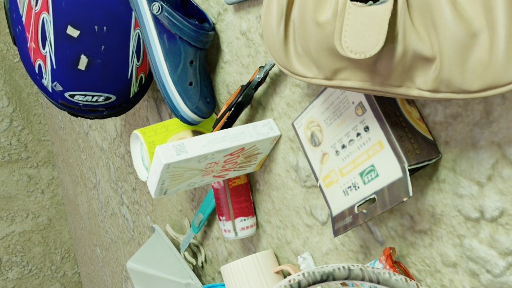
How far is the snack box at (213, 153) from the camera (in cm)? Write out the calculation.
Endpoints: (149, 174), (279, 138)
True size ≈ 16.5 cm
Apparent size = √((279 - 149)² + (174 - 138)²) = 135 px
Focal length ≈ 480 px
Depth = focal length · true size / apparent size = 480 · 16.5 / 135 = 58.7 cm
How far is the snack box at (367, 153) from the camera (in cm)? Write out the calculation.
Endpoints: (327, 87), (389, 209)
True size ≈ 12.3 cm
Apparent size = √((389 - 327)² + (209 - 87)²) = 137 px
Depth = focal length · true size / apparent size = 480 · 12.3 / 137 = 43.1 cm
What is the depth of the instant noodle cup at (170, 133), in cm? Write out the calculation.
Endpoints: (136, 172), (214, 113)
True size ≈ 15.1 cm
Apparent size = √((214 - 136)² + (172 - 113)²) = 98 px
Depth = focal length · true size / apparent size = 480 · 15.1 / 98 = 74.0 cm
